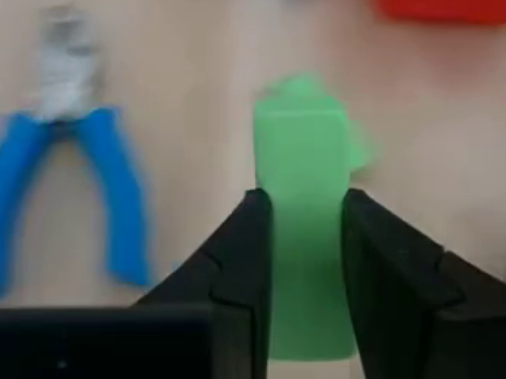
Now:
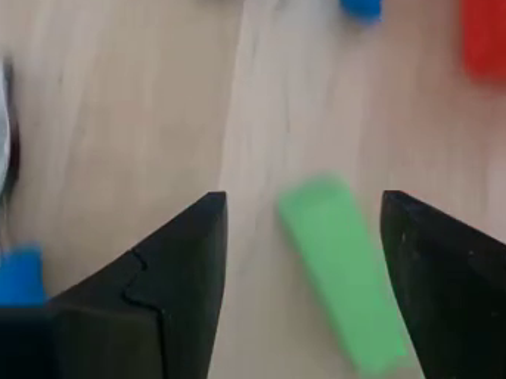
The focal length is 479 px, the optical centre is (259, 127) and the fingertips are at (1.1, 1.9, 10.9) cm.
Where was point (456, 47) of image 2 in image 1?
[373, 0]
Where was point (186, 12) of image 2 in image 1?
out of view
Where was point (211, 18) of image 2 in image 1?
out of view
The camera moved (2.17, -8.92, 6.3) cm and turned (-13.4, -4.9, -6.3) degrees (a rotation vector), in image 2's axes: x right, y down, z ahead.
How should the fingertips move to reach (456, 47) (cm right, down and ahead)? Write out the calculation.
Match in image 1: (373, 0)
Lens distortion: small
With the camera's turn undone = (373, 0) rotated by (13.4, 4.9, 6.3) degrees = (452, -118)
Shift in y = -118 - 47 = -165 px
Pixels from centre = -118 - 127 = -245 px
Depth = (focal length × move down - pixels from centre × move ahead) / shift = (479 × (-8.92) - (-245) × 6.3) / (-165) = (-4272.68 - (-1543.5)) / (-165) = -2729.18 / (-165) = 16.5 cm
Right of the camera = (x - centre x) × depth / focal length = (456 - 259) × 16.5 / 479 = 6.8 cm
Down from the camera = (y - centre y) × depth / focal length = (47 - 127) × 16.5 / 479 = -2.8 cm
Offset = (right, down, depth) - fingertips = (6.8, -2.8, 16.5) - (1.1, 1.9, 10.9) = (5.7, -4.7, 5.6) cm
If I closed now, would that point be between the fingertips? no
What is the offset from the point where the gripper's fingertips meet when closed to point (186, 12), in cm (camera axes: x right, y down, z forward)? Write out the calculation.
Match in image 1: out of view, so can't triangulate
Depth by eye ≈ 16.2 cm
Right of the camera = (x - centre x) × depth / focal length = (186 - 259) × 16.2 / 479 = -2.5 cm
Down from the camera = (y - centre y) × depth / focal length = (12 - 127) × 16.2 / 479 = -3.9 cm
Offset = (right, down, depth) - fingertips = (-2.5, -3.9, 16.2) - (1.1, 1.9, 10.9) = (-3.6, -5.8, 5.3) cm
If I closed now, would that point be between the fingertips? no
